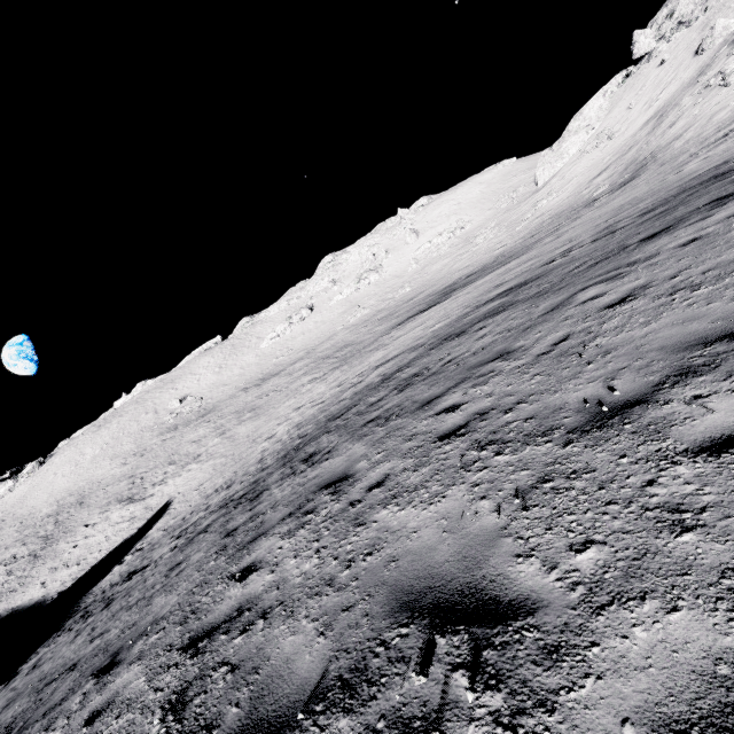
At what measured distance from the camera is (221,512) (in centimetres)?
1246

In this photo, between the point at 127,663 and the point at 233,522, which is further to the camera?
the point at 233,522

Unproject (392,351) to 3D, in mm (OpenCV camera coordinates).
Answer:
(1407, -844, 20016)

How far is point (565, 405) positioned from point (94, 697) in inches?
274

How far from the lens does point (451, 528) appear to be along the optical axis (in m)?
3.51

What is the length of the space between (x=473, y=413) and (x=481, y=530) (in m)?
2.73

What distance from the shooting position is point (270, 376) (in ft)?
181

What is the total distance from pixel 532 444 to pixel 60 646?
15675 millimetres

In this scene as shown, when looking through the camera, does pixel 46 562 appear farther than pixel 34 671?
Yes

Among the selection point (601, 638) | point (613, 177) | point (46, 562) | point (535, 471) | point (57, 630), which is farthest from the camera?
point (613, 177)

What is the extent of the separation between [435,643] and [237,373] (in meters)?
67.9

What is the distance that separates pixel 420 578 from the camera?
10.3 feet

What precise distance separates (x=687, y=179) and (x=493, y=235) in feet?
112

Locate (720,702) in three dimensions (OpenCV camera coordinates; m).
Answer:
(1.49, 1.41, 1.54)

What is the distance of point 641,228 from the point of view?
1195 centimetres

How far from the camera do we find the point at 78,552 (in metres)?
30.2

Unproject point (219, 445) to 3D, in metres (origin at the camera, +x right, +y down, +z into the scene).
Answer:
(-14.14, 7.54, 35.22)

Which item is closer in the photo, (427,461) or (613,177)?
(427,461)

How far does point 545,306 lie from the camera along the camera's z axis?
9.34 m

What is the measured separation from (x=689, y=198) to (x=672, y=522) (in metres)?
15.0

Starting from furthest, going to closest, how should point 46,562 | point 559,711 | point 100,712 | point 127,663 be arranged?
point 46,562 → point 127,663 → point 100,712 → point 559,711

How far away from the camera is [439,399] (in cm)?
733

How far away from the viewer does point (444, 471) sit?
4.55 m
